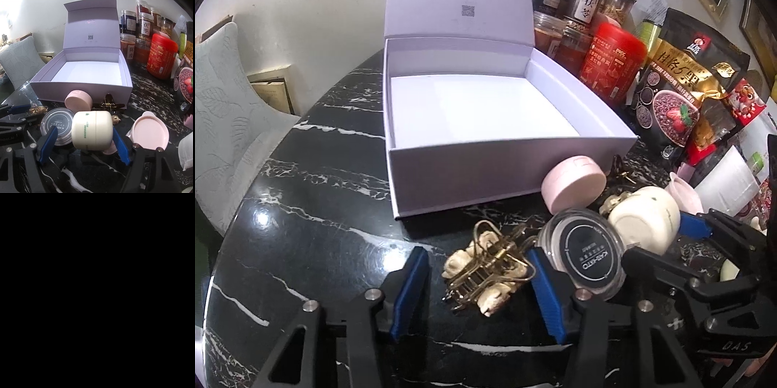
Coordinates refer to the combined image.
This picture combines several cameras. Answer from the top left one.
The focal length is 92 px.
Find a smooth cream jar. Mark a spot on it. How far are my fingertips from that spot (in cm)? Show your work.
Where the fingertips would meet: at (85, 128), depth ≈ 12.9 cm
Smooth cream jar: at (92, 132), depth ≈ 9.4 cm
Ahead = object depth − fingertip depth = 9.4 − 12.9 = -3.5 cm
Right of the fingertips ≈ 0.8 cm
Down from the fingertips ≈ -0.5 cm
Total distance = √(ahead² + right² + down²) = √((-3.5)² + 0.8² + (-0.5)²) = 3.6 cm
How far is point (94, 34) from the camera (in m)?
0.272
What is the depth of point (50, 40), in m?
0.695
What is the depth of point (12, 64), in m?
0.590
